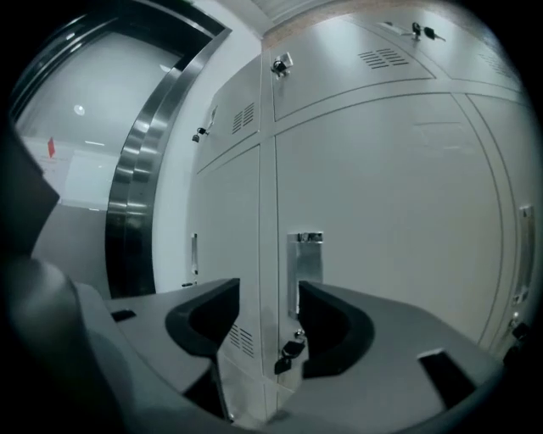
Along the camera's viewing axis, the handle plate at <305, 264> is 13.2 cm out.
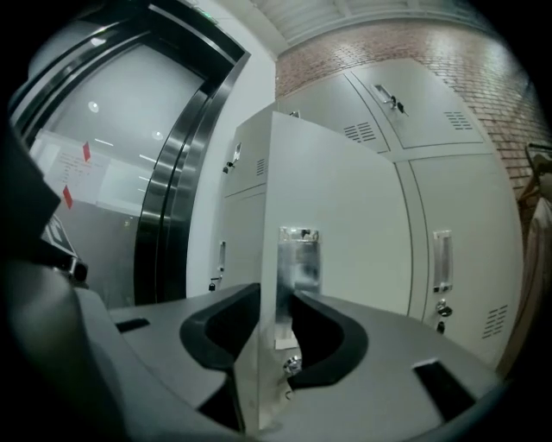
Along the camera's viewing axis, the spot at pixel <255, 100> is 90.9 cm out.
